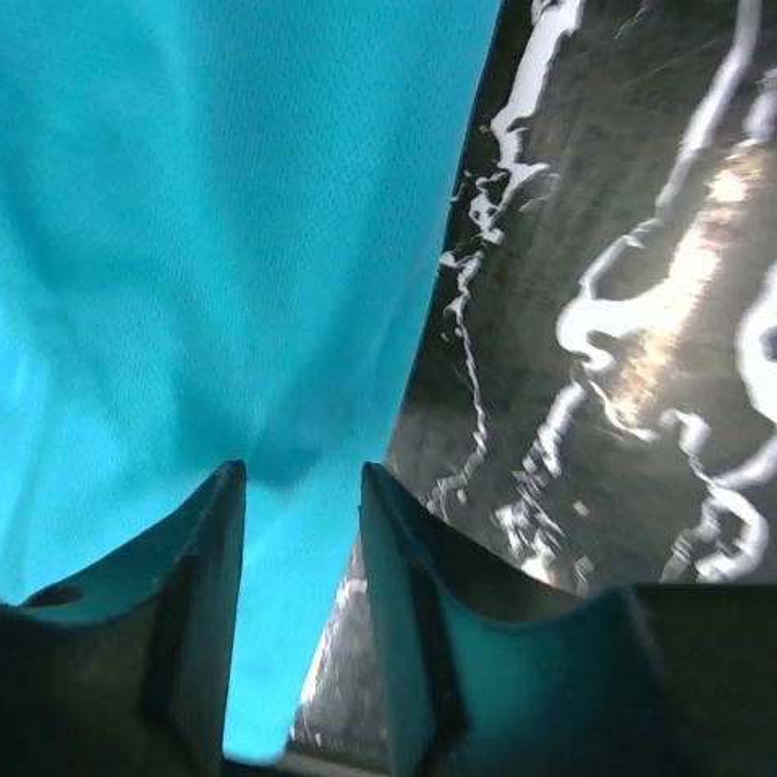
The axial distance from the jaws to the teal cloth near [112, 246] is 3.3 centimeters.
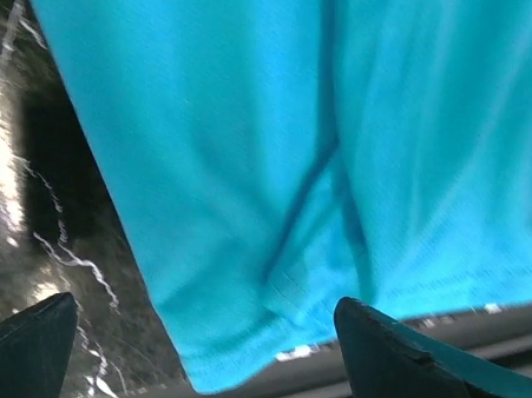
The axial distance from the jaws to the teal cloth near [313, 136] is 6.2 centimeters.
